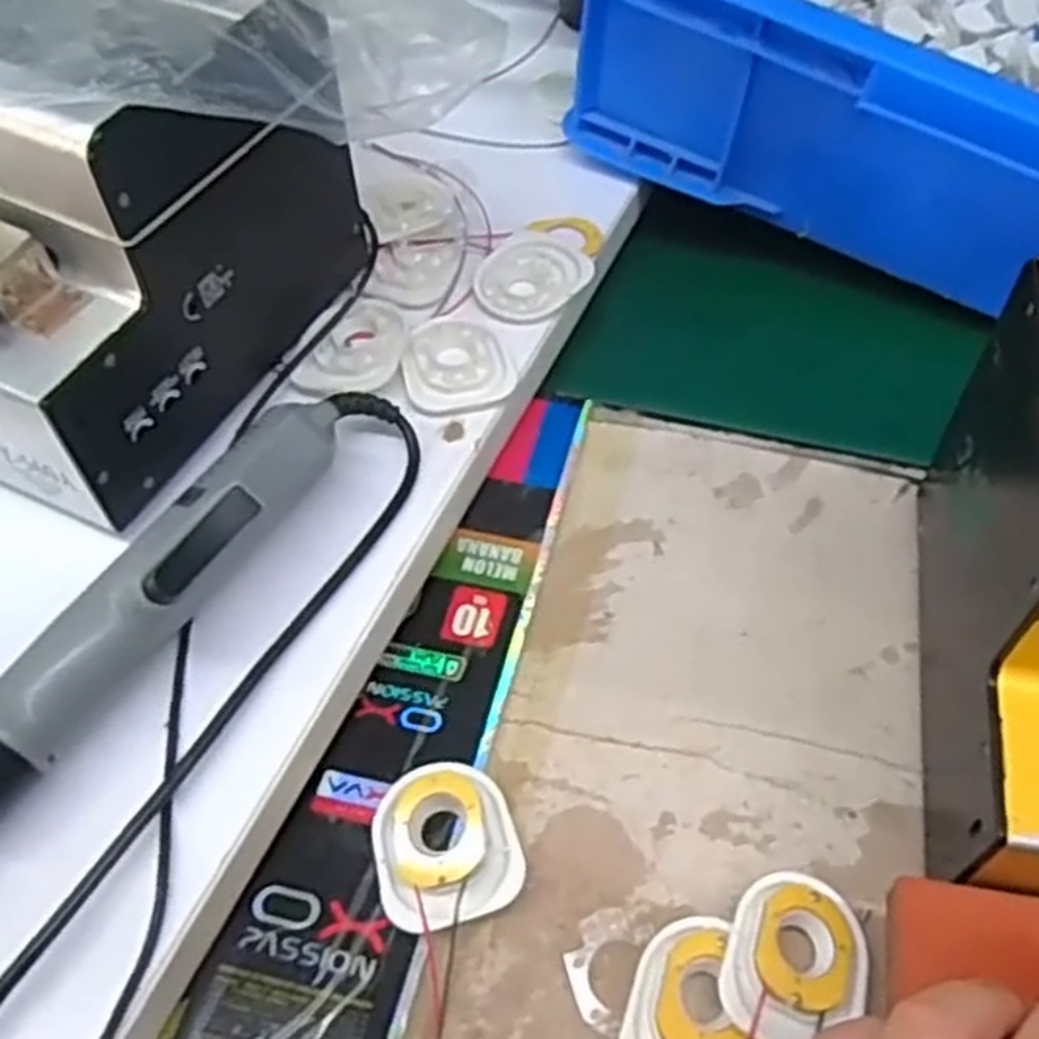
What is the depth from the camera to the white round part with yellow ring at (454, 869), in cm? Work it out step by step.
Opposite edges: (444, 762), (444, 930)
Actual size parallel to the image plane ≈ 6.0 cm
Size in the image = 930 − 762 = 168 px
Focal length ≈ 1010 px
Depth = focal length × actual size / size in the image = 1010 × 6.0 / 168 = 36.1 cm
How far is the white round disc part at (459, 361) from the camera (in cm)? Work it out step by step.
Opposite edges: (400, 368), (515, 368)
Actual size parallel to the image plane ≈ 5.3 cm
Size in the image = 515 − 400 = 115 px
Depth = focal length × actual size / size in the image = 1010 × 5.3 / 115 = 46.5 cm
